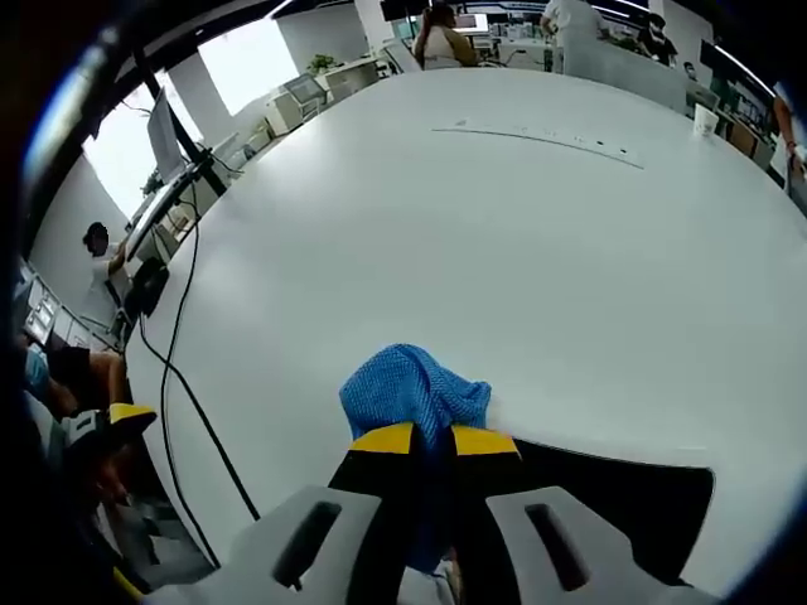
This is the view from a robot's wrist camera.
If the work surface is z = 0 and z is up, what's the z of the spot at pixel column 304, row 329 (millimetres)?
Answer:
~0 mm
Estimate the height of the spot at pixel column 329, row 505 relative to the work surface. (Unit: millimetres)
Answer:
~81 mm
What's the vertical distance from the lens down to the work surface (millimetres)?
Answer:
~146 mm
